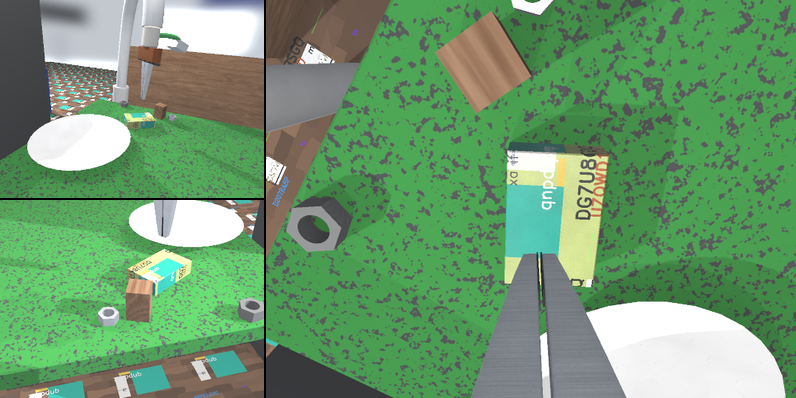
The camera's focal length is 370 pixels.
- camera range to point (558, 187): 8.8 in
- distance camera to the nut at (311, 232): 10.0 in
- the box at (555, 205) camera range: 9.0 in
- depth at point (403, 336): 11.6 in
